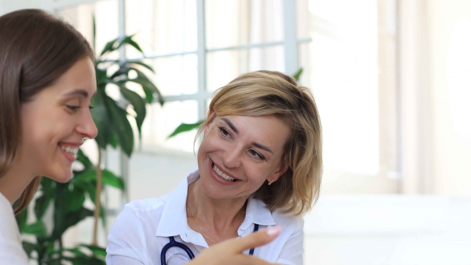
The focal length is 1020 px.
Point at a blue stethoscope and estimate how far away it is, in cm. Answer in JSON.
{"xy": [187, 250], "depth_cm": 171.8}
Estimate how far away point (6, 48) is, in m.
1.29
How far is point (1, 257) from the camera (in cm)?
116.5
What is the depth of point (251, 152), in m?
1.76
